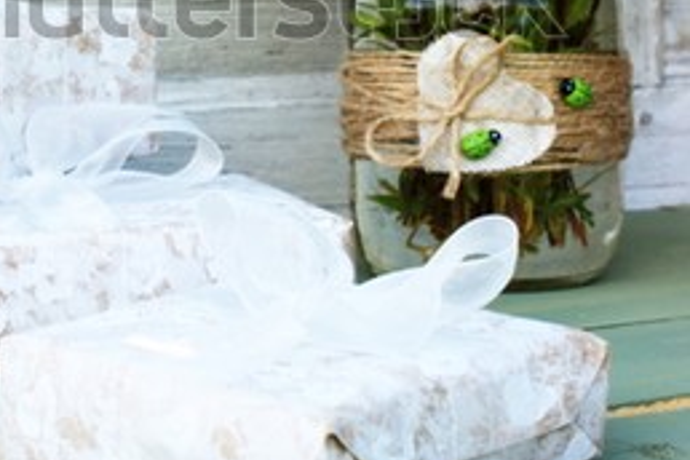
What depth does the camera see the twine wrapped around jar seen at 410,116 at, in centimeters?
It's 95.5 cm away.
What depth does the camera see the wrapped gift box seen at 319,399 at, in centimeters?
It's 68.4 cm away.
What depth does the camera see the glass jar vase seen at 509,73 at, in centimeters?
It's 95.0 cm away.
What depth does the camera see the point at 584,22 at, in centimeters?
It's 97.1 cm away.
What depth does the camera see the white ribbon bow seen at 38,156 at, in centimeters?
It's 89.7 cm away.
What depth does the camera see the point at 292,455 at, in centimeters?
It's 67.6 cm away.
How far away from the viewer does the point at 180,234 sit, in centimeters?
I'd estimate 86.7 cm.
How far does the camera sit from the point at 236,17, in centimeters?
Around 110.6 cm.
